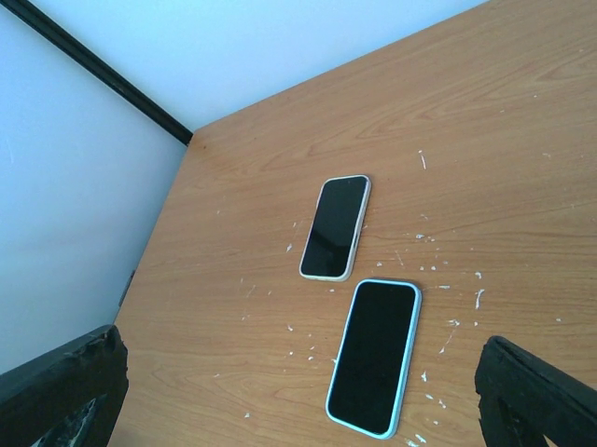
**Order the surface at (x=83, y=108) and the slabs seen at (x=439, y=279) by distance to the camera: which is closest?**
The slabs seen at (x=439, y=279).

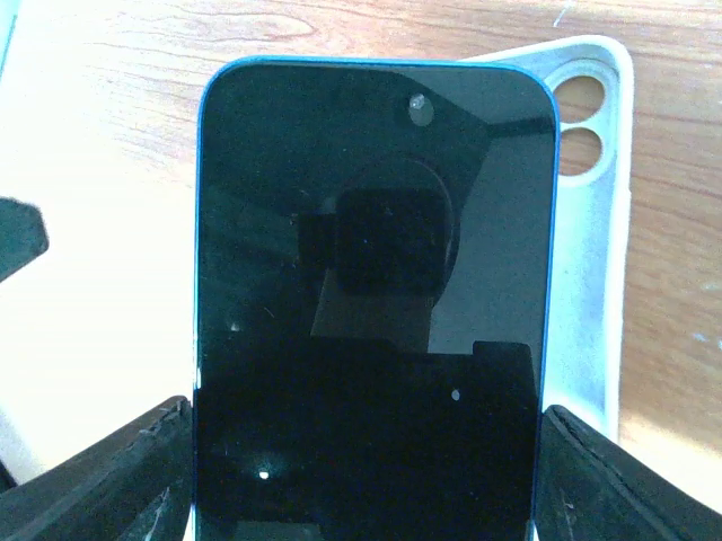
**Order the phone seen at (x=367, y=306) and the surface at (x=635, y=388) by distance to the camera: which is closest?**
The phone seen at (x=367, y=306).

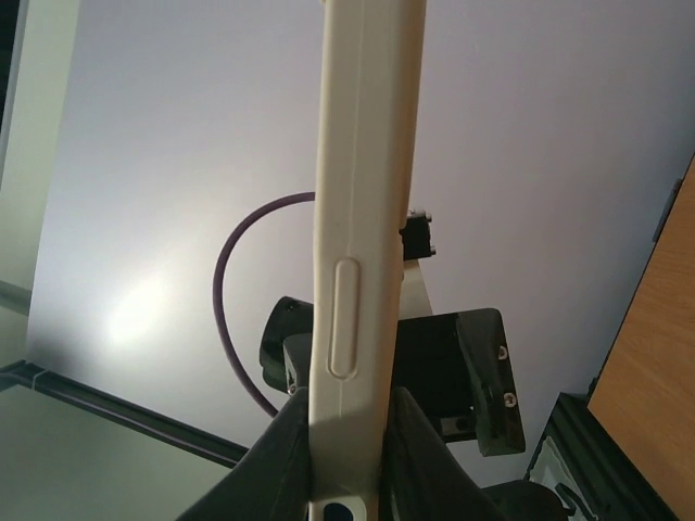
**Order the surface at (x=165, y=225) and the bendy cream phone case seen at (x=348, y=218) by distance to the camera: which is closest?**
The bendy cream phone case seen at (x=348, y=218).

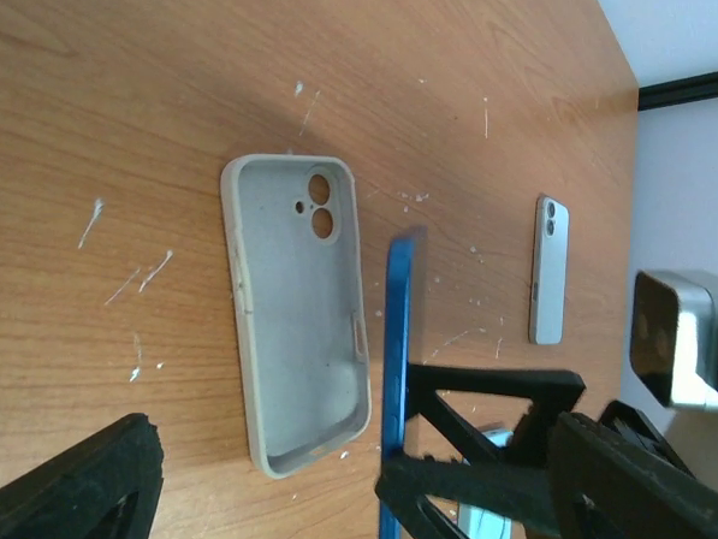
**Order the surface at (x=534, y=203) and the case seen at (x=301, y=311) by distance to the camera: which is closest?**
The case seen at (x=301, y=311).

